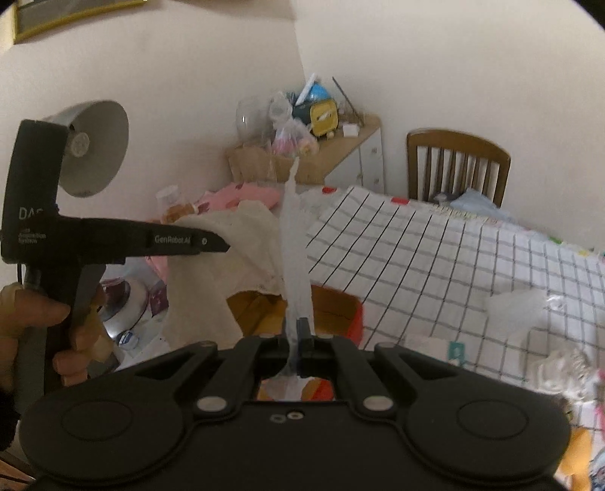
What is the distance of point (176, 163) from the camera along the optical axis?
0.745 metres

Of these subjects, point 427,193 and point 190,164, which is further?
point 427,193

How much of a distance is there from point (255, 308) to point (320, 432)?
0.406m

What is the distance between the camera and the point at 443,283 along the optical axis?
1.355ft

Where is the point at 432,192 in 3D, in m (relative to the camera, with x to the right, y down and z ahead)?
(0.614, -0.294, 1.142)

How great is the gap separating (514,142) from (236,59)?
44.47 inches

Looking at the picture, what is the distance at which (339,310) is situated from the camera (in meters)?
0.385

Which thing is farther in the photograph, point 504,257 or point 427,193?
point 427,193

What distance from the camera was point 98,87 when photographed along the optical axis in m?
0.470

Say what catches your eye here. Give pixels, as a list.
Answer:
- hanging cloth (231, 249)
- clear plastic bag (529, 306)
- thin translucent white sheet (297, 246)

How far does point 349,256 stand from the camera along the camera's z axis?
1.656 ft

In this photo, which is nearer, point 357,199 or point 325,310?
point 325,310

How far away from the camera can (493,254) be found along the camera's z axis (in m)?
0.430

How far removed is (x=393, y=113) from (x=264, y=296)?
1.039 m

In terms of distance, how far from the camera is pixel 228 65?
30.71 inches

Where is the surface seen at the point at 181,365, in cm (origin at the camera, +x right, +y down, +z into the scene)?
(-3.5, 3.3, 7.7)

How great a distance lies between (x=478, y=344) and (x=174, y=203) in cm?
52.5

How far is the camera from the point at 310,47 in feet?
3.365
